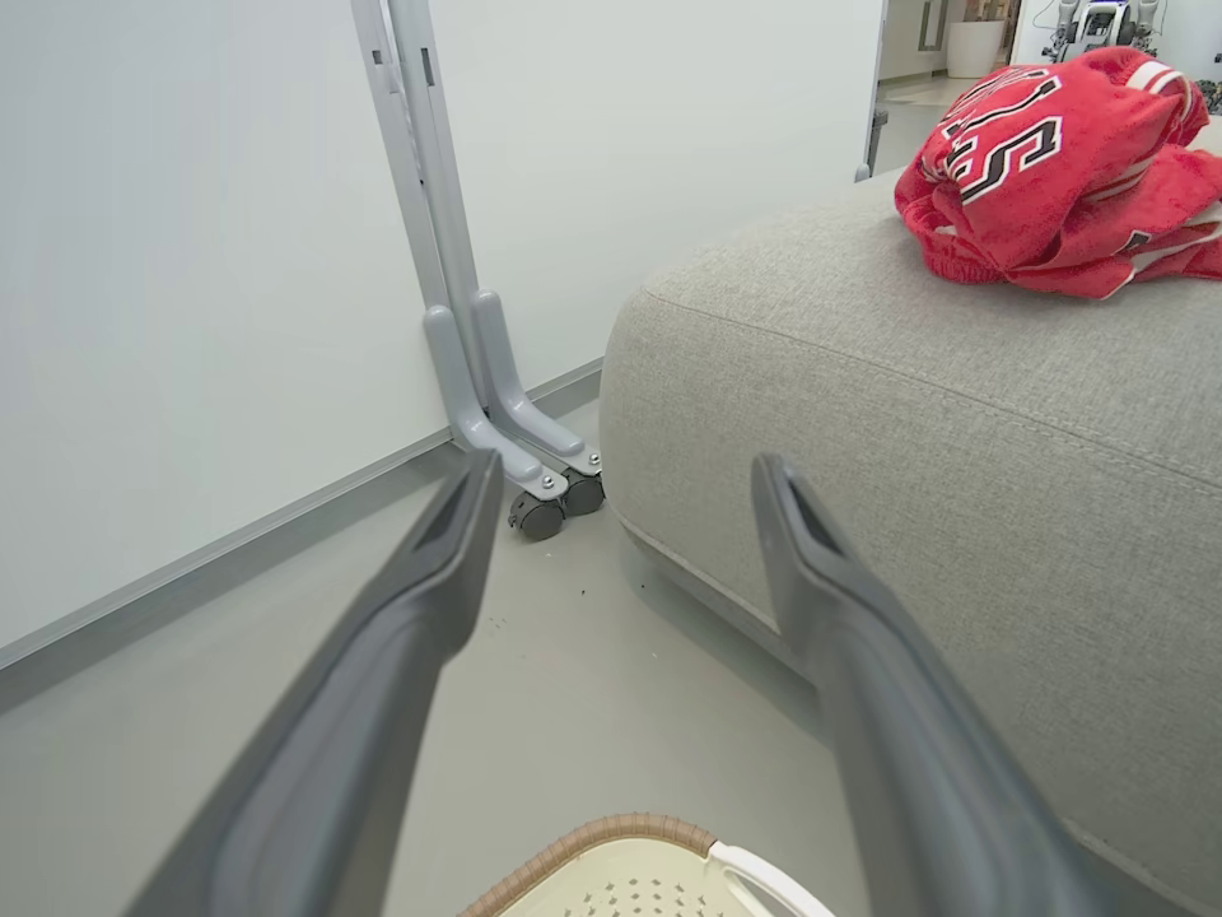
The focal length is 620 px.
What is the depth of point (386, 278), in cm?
68.4
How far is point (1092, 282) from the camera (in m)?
0.33
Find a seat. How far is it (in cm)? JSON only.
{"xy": [1004, 484], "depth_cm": 30.5}
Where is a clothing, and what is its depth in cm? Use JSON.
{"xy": [1068, 167], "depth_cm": 29.4}
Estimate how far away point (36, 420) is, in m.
0.51
